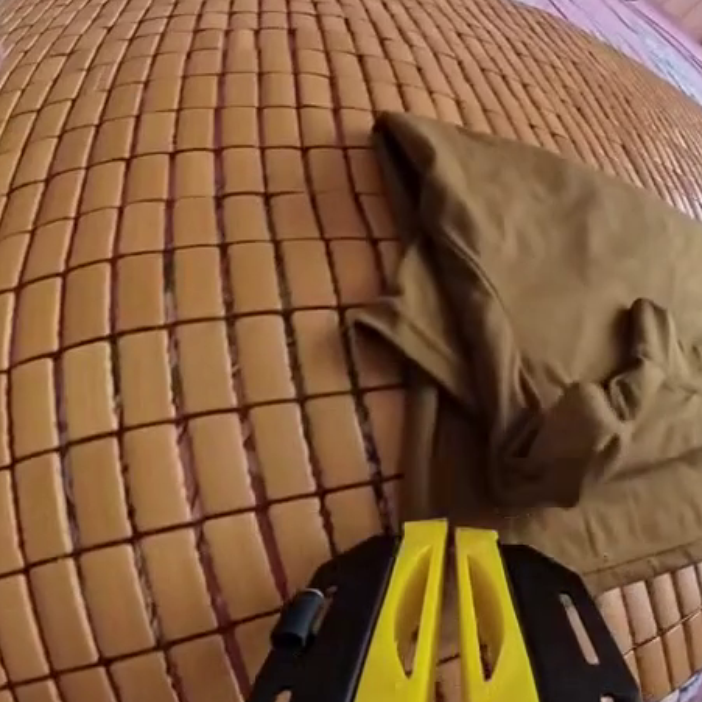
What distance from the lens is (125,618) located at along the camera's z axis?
0.12 metres

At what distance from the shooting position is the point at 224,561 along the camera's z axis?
141mm

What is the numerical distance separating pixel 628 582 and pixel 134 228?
0.29 meters

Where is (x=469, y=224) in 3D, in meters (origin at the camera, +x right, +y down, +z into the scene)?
(0.052, -0.062, 0.208)

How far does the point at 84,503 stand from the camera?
13.9 cm

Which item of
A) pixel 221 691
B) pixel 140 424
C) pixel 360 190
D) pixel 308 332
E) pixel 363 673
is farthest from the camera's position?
pixel 360 190

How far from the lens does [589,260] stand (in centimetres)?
23.8

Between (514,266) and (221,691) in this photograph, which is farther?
(514,266)

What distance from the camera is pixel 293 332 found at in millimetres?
187

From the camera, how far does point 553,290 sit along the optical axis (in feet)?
0.73

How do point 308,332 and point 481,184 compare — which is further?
point 481,184

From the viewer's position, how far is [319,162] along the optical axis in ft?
0.80

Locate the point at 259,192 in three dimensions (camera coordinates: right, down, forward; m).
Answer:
(-0.047, -0.081, 0.223)

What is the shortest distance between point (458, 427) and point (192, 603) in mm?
124

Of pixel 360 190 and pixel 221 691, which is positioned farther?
pixel 360 190

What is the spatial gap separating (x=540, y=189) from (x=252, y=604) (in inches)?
10.52

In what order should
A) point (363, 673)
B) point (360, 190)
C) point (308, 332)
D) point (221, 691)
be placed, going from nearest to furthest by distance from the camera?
1. point (363, 673)
2. point (221, 691)
3. point (308, 332)
4. point (360, 190)

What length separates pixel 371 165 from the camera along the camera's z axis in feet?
0.82

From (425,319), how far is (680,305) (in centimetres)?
19.7

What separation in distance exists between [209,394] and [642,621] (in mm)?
232

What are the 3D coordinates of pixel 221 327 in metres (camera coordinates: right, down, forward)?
(-0.052, -0.011, 0.181)

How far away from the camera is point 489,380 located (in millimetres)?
176

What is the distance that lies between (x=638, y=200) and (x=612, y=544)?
0.794 ft
